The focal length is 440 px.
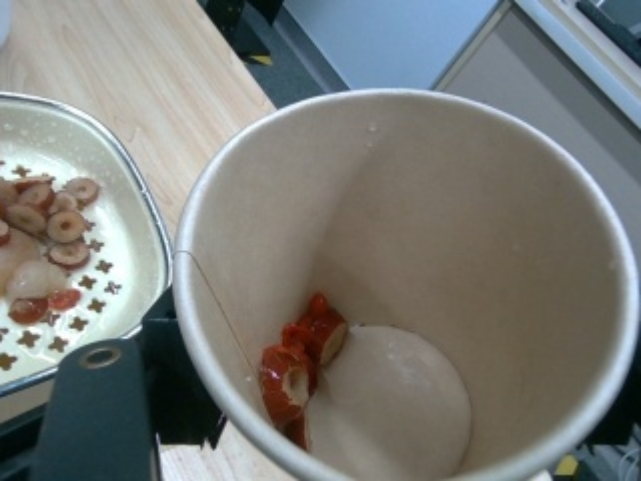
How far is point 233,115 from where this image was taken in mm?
484

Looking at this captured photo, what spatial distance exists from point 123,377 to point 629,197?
1.372 metres

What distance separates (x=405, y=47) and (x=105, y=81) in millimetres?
1283

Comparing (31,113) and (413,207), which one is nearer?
(413,207)

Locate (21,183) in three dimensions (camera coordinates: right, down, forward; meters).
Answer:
(-0.139, -0.027, 0.208)

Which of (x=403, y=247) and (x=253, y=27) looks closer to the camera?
(x=403, y=247)

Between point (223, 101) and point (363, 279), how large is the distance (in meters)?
0.403

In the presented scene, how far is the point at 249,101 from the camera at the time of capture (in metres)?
0.510

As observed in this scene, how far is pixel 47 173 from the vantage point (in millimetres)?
230

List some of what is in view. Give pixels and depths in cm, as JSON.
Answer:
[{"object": "cup", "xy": [409, 279], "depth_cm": 13.7}, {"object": "strainer", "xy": [39, 249], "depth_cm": 20.1}]

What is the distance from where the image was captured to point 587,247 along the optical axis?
7.5 cm

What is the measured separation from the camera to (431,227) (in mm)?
119

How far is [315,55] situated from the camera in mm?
1764

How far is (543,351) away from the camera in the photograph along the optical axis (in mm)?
84

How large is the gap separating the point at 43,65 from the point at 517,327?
46.0cm

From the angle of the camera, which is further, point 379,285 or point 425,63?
point 425,63

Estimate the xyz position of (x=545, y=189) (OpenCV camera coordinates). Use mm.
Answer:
(45, -10, 84)

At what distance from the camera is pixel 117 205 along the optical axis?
0.753ft
